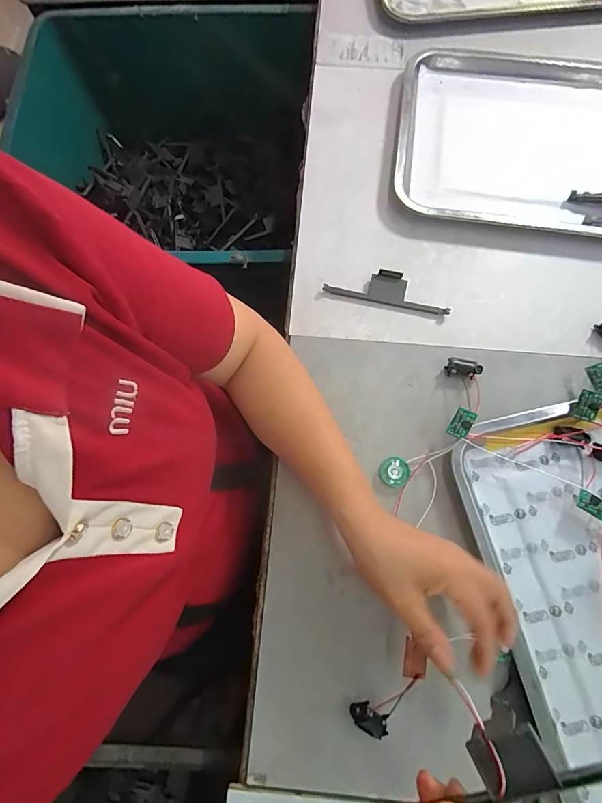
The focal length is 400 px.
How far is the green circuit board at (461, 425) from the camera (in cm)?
37.6
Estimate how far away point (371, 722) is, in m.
0.31
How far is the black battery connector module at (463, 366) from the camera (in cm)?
41.0
